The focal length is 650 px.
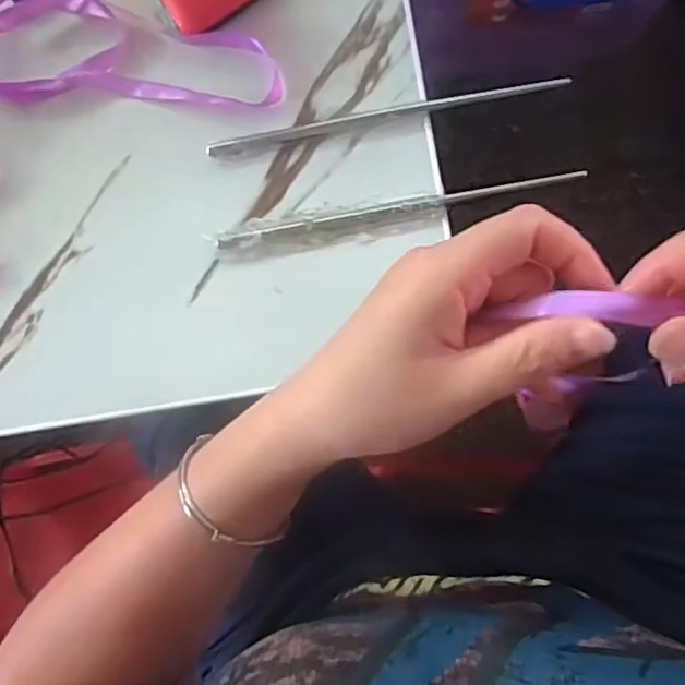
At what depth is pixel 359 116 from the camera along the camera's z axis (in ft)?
1.098

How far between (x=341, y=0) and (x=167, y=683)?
344 mm

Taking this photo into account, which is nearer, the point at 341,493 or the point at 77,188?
the point at 77,188

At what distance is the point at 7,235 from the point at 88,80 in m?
0.094

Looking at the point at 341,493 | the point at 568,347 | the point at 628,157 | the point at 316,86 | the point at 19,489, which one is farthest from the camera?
the point at 628,157

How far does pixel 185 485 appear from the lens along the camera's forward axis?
0.855 feet

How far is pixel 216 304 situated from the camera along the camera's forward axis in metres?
0.335

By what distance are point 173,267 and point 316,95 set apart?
0.380 feet

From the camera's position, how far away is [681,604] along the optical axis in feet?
1.443

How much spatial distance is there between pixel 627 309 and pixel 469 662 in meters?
0.133

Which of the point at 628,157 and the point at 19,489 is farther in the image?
the point at 628,157

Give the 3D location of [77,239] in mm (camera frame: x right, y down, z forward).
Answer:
(-140, -54, 346)

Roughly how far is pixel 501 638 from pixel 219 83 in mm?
292

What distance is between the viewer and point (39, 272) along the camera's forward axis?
13.67 inches

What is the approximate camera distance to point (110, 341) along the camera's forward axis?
0.342 m

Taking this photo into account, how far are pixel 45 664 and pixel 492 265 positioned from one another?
0.243 metres

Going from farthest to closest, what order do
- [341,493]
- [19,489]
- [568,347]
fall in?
1. [19,489]
2. [341,493]
3. [568,347]

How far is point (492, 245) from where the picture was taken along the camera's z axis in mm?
215

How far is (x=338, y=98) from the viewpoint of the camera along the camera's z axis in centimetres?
33.8

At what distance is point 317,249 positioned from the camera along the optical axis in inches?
13.05

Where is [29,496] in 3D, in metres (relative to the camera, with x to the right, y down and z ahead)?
(-0.287, 0.142, 0.601)

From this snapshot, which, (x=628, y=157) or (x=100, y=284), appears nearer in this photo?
(x=100, y=284)

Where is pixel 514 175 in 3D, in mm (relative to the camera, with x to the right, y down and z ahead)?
(274, -267, 1045)
